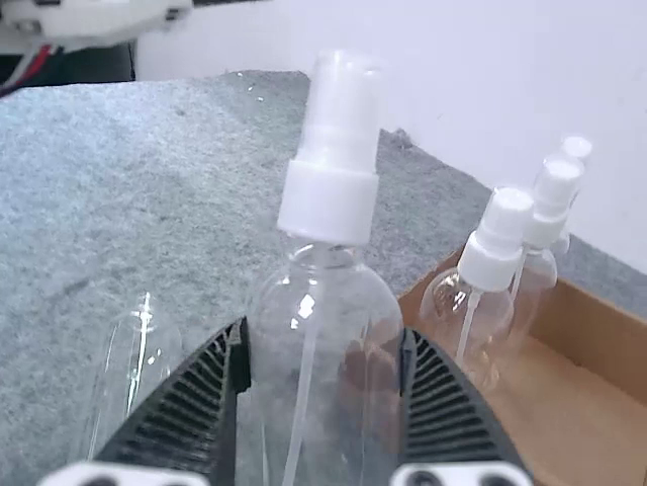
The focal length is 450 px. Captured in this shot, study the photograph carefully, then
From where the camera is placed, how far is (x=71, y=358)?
0.814 ft

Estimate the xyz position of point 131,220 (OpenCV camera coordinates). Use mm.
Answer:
(-155, -18, 353)

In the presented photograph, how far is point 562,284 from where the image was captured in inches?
12.02

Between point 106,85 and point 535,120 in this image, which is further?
point 106,85

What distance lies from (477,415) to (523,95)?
1.462 feet

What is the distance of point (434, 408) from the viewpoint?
9.5 cm

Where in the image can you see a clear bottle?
[320,324]

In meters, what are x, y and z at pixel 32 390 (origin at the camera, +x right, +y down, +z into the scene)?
(-0.152, 0.074, 0.230)

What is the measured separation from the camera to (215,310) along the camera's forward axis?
0.295 m

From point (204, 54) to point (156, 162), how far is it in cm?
53.3

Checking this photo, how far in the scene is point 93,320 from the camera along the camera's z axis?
271 mm

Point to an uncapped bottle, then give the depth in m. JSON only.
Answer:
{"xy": [130, 354], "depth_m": 0.257}

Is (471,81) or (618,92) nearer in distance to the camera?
(618,92)

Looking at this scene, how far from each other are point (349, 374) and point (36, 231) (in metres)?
0.301

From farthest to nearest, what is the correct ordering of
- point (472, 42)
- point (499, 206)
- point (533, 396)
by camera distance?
point (472, 42)
point (533, 396)
point (499, 206)

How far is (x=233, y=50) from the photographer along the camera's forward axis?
79.9 cm

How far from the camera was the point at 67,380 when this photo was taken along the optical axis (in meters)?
0.238

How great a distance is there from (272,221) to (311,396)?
10.95 inches

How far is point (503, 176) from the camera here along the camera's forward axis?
0.503 m
